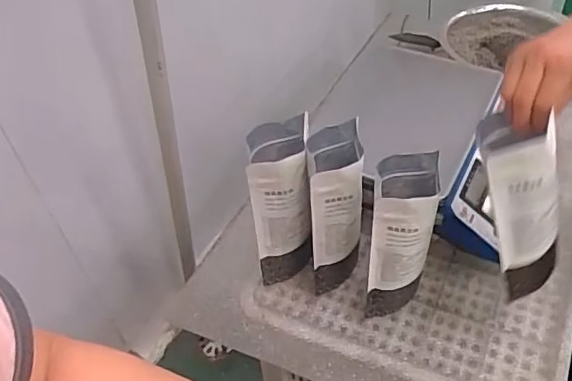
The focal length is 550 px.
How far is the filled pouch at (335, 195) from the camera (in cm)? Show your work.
Endpoints: (332, 125), (341, 284)
Real size ≈ 19.6 cm
Apparent size = √((341 − 332)² + (284 − 125)²) = 159 px
Depth = focal length × real size ÷ apparent size = 550 × 19.6 ÷ 159 = 67.8 cm
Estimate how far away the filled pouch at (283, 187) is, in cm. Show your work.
Endpoints: (275, 121), (281, 281)
Real size ≈ 19.9 cm
Apparent size = √((281 − 275)² + (281 − 121)²) = 160 px
Depth = focal length × real size ÷ apparent size = 550 × 19.9 ÷ 160 = 68.4 cm
